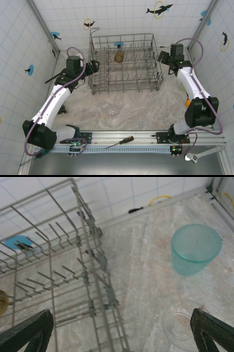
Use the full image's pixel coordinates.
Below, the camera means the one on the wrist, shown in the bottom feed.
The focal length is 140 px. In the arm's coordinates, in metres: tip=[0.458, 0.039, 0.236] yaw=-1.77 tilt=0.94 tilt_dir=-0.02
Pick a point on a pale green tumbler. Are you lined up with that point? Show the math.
Pale green tumbler: pixel (195, 248)
Spot straight below the gripper: (147, 330)
Gap right in the picture ≈ 0.118 m
Gap up in the picture ≈ 0.157 m
Picture right, in the arm's axes = (cos(yaw), sin(yaw)) = (cos(-1.77), sin(-1.77)) = (-0.198, -0.980)
Picture up, in the arm's axes = (-sin(yaw), cos(yaw)) = (0.980, -0.198)
Move = gap right × picture right + gap up × picture up = 0.118 × (-0.198, -0.980) + 0.157 × (0.980, -0.198) = (0.130, -0.147) m
New position = tip + move = (0.458, 0.039) + (0.130, -0.147) = (0.588, -0.108) m
Length of the move = √(0.130² + (-0.147)²) = 0.196 m
Lined up (within 0.02 m)? 0.196 ≥ 0.02, so no
